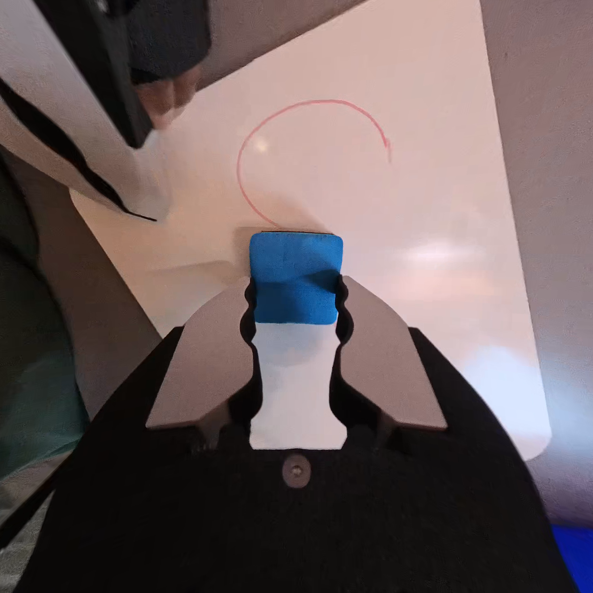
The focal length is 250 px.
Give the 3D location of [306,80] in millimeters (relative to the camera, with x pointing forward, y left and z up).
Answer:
(127, -5, 111)

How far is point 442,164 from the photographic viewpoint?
14.0 centimetres

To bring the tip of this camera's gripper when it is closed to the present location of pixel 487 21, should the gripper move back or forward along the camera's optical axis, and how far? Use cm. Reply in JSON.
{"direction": "back", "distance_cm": 2.2}

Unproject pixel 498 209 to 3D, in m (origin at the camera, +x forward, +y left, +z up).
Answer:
(0.147, -0.120, 0.052)

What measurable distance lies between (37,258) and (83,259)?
1.06 inches

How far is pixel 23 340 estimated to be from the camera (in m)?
0.14

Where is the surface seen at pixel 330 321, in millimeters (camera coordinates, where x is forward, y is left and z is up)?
(144, -20, -14)

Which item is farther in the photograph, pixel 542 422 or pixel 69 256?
pixel 542 422

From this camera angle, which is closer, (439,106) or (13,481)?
(439,106)

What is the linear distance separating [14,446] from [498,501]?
257 mm

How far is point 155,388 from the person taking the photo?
7.0 centimetres

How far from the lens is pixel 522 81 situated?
0.426 feet

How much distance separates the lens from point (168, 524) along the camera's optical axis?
0.140ft

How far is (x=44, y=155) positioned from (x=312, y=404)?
0.20 m

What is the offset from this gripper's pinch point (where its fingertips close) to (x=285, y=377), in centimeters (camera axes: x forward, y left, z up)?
(3.3, 0.8, -6.6)

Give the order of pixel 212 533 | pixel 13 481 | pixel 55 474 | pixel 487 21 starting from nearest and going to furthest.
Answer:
pixel 212 533, pixel 487 21, pixel 55 474, pixel 13 481

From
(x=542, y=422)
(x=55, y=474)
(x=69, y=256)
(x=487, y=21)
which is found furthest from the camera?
(x=55, y=474)

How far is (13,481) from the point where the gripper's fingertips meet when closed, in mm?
1721

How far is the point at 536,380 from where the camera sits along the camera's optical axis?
18.1 centimetres

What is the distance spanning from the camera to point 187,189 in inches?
5.55

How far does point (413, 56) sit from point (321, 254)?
109 mm

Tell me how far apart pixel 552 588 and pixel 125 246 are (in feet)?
0.64

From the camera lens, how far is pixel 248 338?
0.10m

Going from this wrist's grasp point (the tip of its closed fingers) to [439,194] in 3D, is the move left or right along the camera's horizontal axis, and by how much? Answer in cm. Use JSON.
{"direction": "right", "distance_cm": 8.3}

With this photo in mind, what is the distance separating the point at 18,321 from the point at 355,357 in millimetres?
183

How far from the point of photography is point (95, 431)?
0.06m

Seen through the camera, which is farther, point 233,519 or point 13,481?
point 13,481
